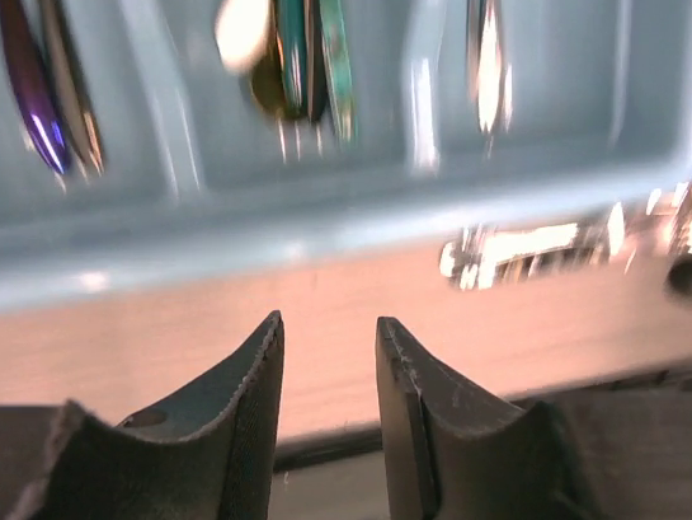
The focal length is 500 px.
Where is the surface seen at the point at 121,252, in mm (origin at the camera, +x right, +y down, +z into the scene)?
(-95, -3, 209)

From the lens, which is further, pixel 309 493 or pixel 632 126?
pixel 309 493

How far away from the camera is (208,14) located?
0.842 feet

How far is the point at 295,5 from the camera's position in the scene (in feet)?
0.821

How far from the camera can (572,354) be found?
381mm

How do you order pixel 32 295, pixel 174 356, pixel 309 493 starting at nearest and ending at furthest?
pixel 32 295
pixel 174 356
pixel 309 493

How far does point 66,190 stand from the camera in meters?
0.241

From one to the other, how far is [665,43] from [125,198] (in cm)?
27.6

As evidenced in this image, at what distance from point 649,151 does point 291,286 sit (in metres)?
0.214

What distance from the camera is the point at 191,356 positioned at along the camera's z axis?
32.2 centimetres

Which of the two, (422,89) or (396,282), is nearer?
(422,89)

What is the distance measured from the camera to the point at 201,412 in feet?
0.251

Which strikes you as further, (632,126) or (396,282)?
(396,282)

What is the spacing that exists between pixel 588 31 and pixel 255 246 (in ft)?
0.744

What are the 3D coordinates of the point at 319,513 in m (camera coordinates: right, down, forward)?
(-0.020, 0.192, 0.377)

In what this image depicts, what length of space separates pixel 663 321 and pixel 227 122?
0.357m

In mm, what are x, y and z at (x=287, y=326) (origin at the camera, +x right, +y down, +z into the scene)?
(-38, 43, 329)

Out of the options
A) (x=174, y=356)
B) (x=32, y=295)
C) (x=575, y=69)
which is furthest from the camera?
(x=174, y=356)

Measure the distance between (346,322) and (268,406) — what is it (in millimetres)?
229

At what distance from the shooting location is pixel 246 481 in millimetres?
81

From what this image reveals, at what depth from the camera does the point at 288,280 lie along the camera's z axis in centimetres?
32.0

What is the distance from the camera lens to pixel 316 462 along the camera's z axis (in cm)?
36.5

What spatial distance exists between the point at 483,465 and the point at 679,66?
10.38 inches
